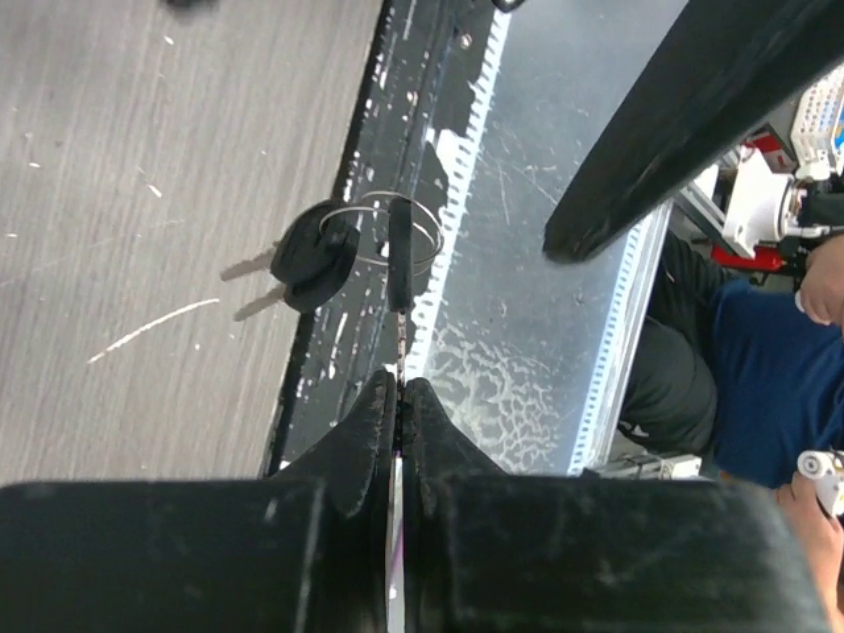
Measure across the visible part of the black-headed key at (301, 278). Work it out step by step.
True size ≈ 2.1 cm
Endpoints: (275, 243), (321, 304)
Apparent size = √((321 − 275)² + (304 − 243)²) = 76 px
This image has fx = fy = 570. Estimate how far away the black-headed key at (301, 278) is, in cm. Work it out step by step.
Distance = focal length × true size / apparent size = 570 × 2.1 / 76 = 15.8 cm
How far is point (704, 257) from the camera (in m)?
1.08
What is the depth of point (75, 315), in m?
0.29
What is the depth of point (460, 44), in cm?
44.7
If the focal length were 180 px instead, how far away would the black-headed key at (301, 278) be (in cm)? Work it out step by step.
Distance = focal length × true size / apparent size = 180 × 2.1 / 76 = 5.0 cm
